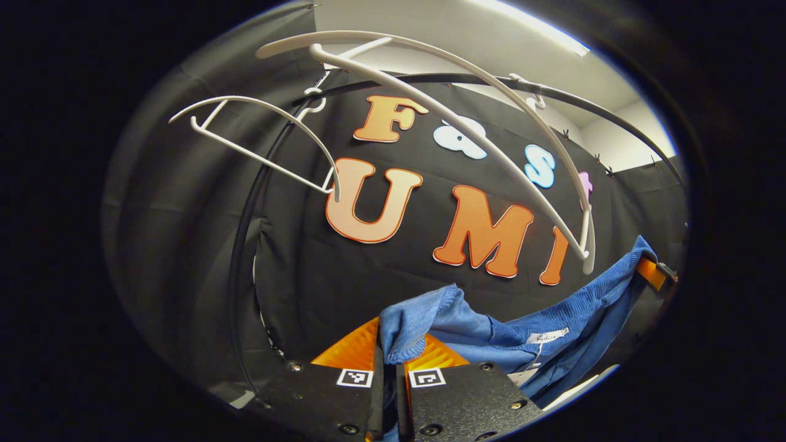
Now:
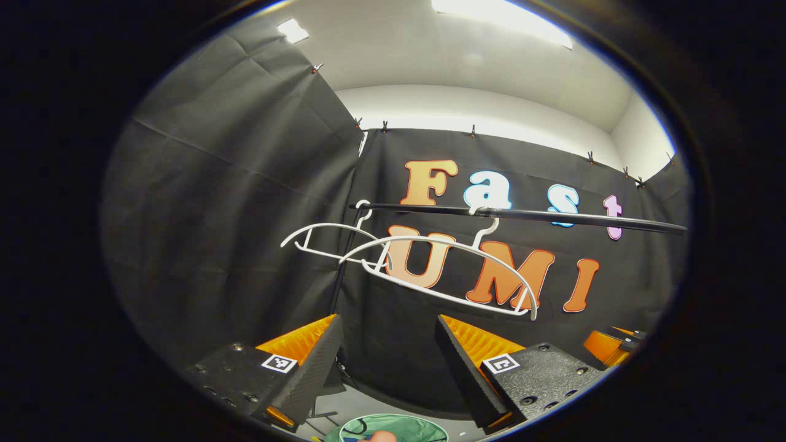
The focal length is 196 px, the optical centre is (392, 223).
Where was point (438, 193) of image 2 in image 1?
[404, 127]
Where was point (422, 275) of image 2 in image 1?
[375, 223]
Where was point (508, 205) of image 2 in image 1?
[483, 153]
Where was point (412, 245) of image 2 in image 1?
[365, 183]
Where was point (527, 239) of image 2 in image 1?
[504, 191]
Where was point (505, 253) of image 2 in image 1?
[481, 203]
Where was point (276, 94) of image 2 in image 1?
out of view
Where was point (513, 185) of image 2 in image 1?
[489, 134]
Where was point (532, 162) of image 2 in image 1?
[509, 120]
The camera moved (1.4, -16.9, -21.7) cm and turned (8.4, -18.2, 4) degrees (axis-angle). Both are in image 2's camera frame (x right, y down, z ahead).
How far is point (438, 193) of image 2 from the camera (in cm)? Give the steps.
In image 1: (404, 127)
Lens distortion: too large to triangulate
Depth ≈ 92.5 cm
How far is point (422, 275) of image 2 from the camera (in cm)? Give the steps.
In image 1: (375, 223)
Lens distortion: too large to triangulate
Depth ≈ 83.6 cm
